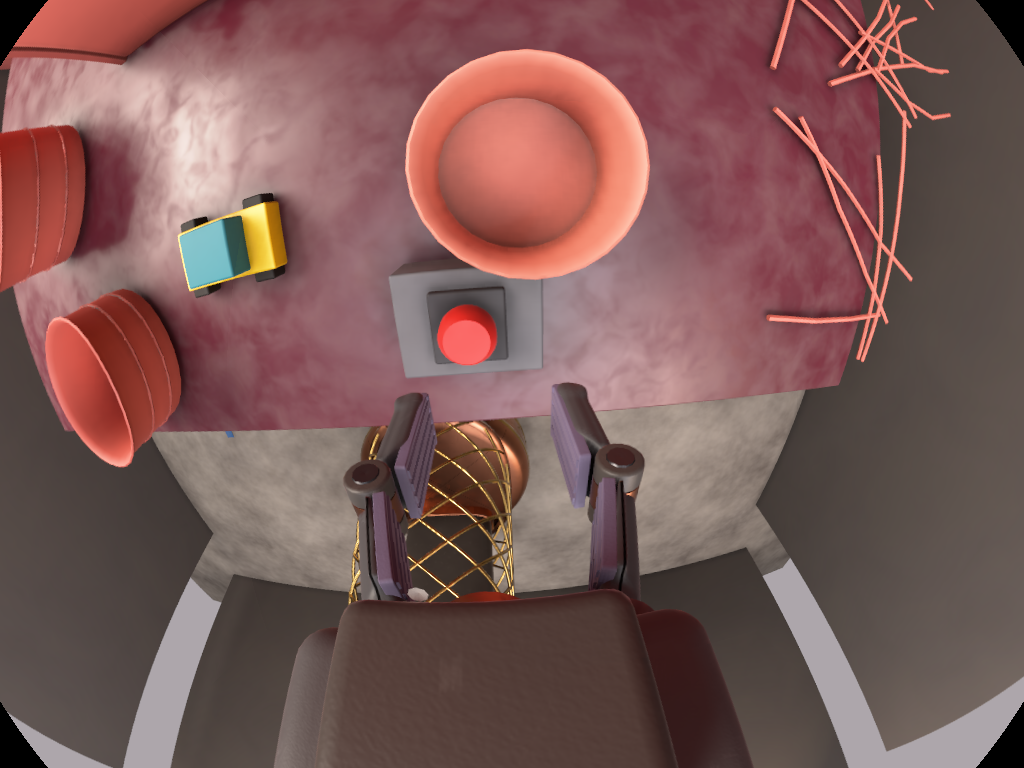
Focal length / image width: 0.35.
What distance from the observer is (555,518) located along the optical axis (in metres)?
1.513

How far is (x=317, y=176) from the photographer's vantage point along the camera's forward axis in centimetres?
21.6

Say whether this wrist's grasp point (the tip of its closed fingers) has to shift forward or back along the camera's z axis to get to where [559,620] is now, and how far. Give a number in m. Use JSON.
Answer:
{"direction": "back", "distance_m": 0.105}

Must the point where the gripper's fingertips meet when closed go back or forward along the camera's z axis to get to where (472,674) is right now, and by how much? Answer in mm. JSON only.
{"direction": "back", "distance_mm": 110}

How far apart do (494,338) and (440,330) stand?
0.032 m

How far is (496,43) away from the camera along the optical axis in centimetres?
17.8

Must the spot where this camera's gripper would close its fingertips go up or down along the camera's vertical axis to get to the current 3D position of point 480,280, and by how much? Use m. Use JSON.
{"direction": "up", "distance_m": 0.084}

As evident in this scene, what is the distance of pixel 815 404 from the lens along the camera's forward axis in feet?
4.015

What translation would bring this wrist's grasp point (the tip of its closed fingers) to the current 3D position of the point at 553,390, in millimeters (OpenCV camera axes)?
(23, -16, 4)

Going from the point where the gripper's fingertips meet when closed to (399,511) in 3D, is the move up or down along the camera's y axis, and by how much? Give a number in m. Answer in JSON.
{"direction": "down", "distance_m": 0.021}

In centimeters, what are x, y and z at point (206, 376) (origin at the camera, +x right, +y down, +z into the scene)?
(-31.9, -0.8, 28.5)

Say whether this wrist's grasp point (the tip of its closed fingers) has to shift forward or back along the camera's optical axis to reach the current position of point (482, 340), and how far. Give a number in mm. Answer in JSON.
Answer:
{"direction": "forward", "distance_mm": 74}

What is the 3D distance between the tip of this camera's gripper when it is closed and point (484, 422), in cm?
86.7

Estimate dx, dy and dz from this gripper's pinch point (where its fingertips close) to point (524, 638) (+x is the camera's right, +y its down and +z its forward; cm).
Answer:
(0.8, 0.5, -10.7)

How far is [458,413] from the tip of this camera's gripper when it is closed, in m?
0.195

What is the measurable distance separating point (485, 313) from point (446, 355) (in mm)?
34

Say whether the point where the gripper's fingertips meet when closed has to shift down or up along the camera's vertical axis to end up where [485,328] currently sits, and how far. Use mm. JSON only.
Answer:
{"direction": "up", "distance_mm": 50}

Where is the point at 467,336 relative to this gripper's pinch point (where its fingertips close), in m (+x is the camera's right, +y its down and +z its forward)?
(-0.018, -0.046, 0.073)

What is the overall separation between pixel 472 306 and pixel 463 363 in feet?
0.114

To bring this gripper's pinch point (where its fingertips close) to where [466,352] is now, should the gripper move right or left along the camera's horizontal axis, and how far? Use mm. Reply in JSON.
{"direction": "left", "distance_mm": 20}
